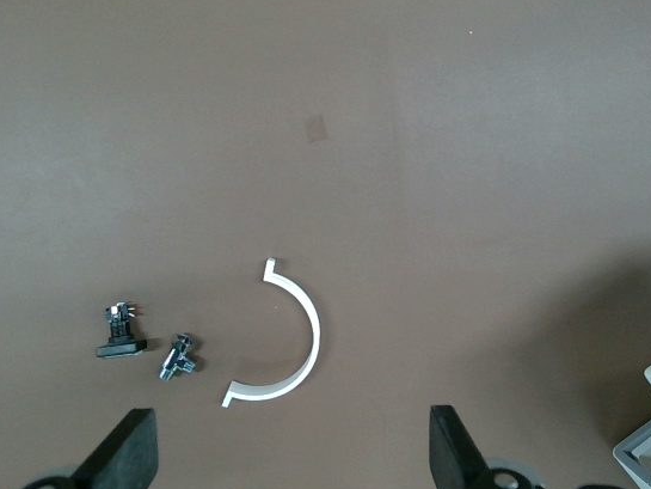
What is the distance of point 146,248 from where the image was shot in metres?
0.570

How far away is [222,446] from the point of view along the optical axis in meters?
0.600

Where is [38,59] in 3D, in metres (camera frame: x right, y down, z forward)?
(-0.340, -0.220, 0.543)

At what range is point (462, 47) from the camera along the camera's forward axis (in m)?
0.544

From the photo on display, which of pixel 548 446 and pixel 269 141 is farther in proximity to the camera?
pixel 548 446

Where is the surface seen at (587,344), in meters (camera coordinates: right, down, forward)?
(0.334, 0.128, 0.587)

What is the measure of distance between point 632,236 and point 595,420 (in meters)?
0.242

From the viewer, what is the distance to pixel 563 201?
22.28 inches

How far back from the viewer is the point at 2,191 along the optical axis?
56.0 cm

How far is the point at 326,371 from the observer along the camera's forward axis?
0.589 meters

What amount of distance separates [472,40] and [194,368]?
0.526 m

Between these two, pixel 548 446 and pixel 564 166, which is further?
pixel 548 446

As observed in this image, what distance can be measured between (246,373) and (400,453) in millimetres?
227

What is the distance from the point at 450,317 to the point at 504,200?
159 mm

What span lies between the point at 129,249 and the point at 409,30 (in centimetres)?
42.8

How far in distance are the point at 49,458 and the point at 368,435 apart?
41.7 cm

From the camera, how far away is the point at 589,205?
567 mm

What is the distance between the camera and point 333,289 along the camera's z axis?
0.577 meters

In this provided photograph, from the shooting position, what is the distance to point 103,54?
0.542 meters

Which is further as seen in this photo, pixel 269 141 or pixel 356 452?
pixel 356 452

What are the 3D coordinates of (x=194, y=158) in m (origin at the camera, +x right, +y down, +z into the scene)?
(-0.159, -0.104, 0.557)
